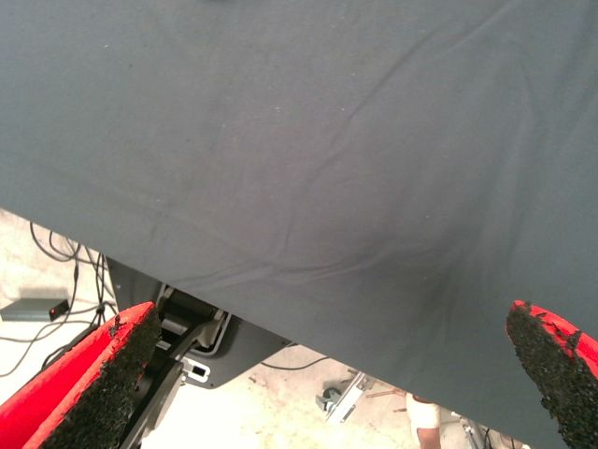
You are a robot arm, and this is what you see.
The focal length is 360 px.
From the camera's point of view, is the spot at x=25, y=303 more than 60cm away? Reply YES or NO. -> YES
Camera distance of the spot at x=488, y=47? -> 27.3cm
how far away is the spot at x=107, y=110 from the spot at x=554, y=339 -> 34.2cm
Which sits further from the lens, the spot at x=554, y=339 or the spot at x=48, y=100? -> the spot at x=48, y=100
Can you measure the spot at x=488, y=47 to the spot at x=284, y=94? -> 16.2cm
